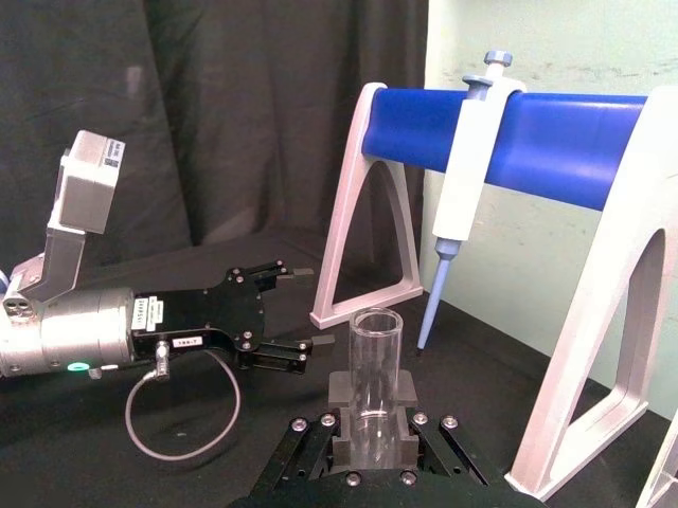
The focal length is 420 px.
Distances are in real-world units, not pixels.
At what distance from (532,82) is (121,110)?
0.638 m

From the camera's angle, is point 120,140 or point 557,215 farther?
point 557,215

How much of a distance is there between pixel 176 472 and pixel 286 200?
21.87 inches

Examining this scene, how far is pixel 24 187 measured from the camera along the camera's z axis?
22.60 inches

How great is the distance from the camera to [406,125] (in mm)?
394

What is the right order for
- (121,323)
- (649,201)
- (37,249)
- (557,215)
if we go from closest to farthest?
1. (649,201)
2. (121,323)
3. (37,249)
4. (557,215)

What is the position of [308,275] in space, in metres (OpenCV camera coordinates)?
(-0.027, 0.019, 0.388)

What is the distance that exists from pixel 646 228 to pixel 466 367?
24.9 cm

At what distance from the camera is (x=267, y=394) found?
40.6 centimetres

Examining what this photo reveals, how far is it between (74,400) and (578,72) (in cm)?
76.7

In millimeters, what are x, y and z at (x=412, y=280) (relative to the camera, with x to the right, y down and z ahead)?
(103, 36, 579)

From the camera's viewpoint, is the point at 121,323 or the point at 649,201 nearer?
the point at 649,201

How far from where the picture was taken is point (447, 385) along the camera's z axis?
42.0 cm

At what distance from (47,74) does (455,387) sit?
2.072ft

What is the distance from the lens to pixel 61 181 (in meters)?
0.209

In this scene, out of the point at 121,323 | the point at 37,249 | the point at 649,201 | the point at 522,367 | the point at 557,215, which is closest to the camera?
the point at 649,201

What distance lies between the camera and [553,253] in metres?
0.730

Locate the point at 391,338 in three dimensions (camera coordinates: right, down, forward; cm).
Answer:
(1.8, 2.8, 14.0)

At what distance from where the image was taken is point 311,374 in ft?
1.421

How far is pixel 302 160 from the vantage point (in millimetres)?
780

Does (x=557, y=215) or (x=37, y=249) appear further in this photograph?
(x=557, y=215)

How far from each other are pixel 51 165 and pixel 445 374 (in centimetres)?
59.1

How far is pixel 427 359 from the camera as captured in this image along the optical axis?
18.06 inches
